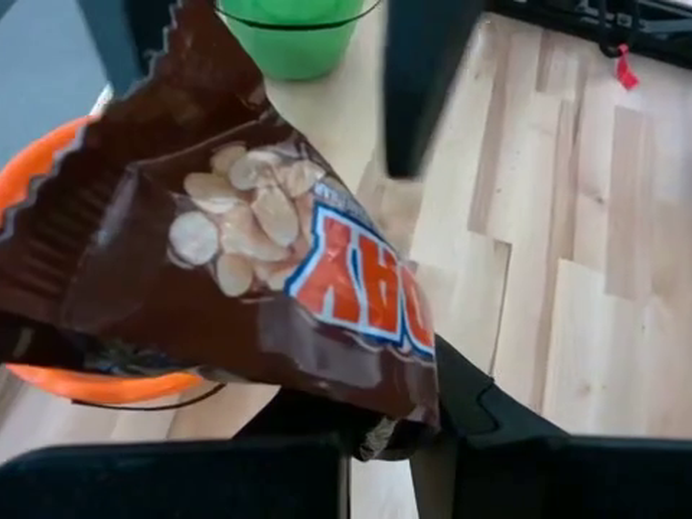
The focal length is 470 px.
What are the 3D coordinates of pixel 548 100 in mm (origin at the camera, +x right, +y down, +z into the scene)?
(213, -168, 497)

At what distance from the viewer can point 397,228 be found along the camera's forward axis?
416mm

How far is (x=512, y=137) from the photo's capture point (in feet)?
1.546

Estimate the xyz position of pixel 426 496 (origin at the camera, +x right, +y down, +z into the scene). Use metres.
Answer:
(0.012, 0.036, 0.070)

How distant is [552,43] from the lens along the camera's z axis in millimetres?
529

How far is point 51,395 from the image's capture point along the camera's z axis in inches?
12.99

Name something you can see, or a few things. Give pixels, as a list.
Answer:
- dark brown candy packet (214, 247)

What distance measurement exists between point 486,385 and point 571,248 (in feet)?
1.320

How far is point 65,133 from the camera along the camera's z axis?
26.0 centimetres

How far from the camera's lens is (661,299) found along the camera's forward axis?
1.387ft

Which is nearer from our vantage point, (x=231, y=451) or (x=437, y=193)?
(x=231, y=451)

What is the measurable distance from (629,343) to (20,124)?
158.9 centimetres

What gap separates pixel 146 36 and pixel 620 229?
46.7 cm

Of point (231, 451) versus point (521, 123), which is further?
point (521, 123)

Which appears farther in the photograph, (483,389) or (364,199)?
(364,199)

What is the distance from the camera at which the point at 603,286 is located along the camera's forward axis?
1.379 feet

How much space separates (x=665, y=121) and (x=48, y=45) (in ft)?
5.528

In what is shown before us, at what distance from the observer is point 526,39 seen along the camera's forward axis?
525 millimetres
